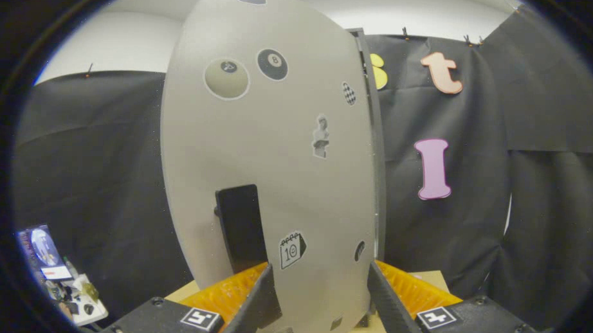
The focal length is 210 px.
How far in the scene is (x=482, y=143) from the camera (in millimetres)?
701

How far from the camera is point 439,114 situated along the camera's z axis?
31.48 inches

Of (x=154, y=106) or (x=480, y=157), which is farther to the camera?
(x=154, y=106)

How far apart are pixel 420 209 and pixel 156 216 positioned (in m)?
1.462

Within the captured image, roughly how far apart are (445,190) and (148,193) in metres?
1.619

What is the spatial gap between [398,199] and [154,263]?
1.513 metres

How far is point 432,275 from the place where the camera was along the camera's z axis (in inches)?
26.58

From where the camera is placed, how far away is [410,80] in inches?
33.47

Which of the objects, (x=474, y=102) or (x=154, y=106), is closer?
(x=474, y=102)

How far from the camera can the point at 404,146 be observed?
35.04 inches

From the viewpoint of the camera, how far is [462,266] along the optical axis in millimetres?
739

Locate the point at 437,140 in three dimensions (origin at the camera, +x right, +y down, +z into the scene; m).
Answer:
(0.663, -0.160, 0.813)

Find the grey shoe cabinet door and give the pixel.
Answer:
(264, 162)

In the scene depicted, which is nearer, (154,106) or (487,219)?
(487,219)

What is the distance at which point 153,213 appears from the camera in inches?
38.97

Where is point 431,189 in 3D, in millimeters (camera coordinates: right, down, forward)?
(644, 112, 832)

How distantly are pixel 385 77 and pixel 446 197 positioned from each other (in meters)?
0.763

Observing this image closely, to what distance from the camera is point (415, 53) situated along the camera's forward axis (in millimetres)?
817
